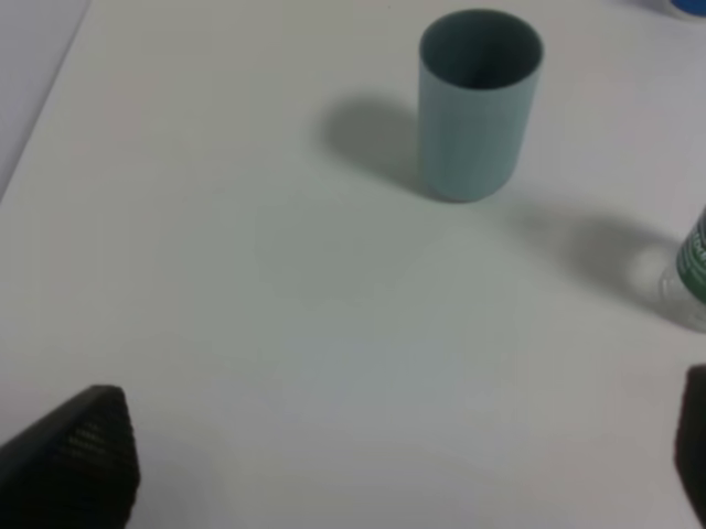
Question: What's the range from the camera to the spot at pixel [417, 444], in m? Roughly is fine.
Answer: approximately 0.35 m

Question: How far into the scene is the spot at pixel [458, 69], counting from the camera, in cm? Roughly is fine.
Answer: approximately 43 cm

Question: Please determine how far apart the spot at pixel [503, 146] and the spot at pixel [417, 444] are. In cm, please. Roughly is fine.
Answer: approximately 19 cm

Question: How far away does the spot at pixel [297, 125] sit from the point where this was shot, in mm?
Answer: approximately 516 mm

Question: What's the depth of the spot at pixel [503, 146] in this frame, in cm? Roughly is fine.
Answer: approximately 41 cm

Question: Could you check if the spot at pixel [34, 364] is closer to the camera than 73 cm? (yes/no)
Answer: yes

